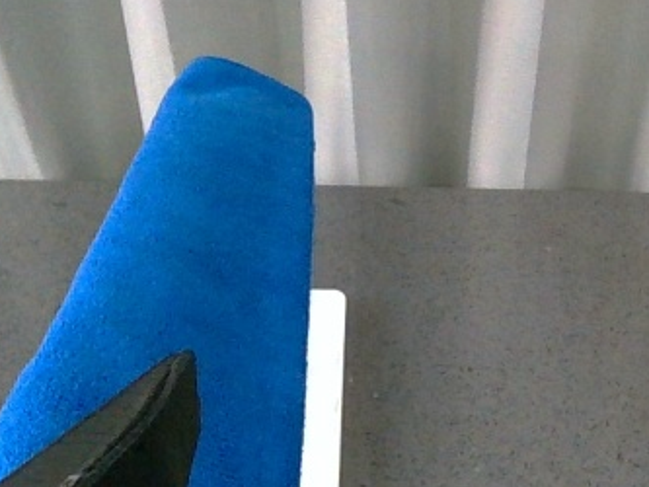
Distance of the spot at pixel 34,4 from the lens (metres)? Round it. around 0.66m
Give me the range from the camera to the spot at pixel 400,63. Use metres. Round it. around 0.64m
What's the distance from my viewpoint to the spot at pixel 416,271 (metres)? Round it. around 0.59m
Please estimate how far the white stand at 320,464 lies from the spot at pixel 472,408. Use metres. Round it. around 0.10m
What's the camera's distance to the white stand at 320,464 (metres)? Round it. around 0.43m
